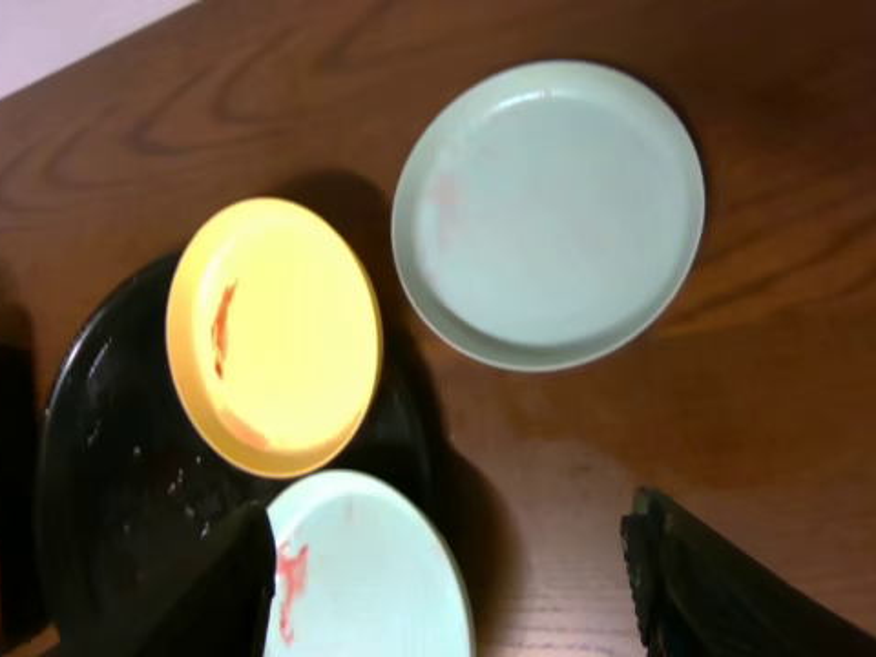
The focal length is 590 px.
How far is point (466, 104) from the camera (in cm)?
37.7
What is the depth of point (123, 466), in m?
0.48
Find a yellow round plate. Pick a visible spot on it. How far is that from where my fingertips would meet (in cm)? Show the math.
Where the fingertips would meet: pixel (433, 543), depth ~ 9.5 cm
Yellow round plate: pixel (276, 336), depth ~ 42.0 cm
Ahead = object depth - fingertip depth = 42.0 - 9.5 = 32.5 cm
Right of the fingertips ~ -11.2 cm
Down from the fingertips ~ -2.7 cm
Distance = sqrt(ahead**2 + right**2 + down**2) = sqrt(32.5**2 + (-11.2)**2 + (-2.7)**2) = 34.5 cm
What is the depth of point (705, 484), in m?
0.32
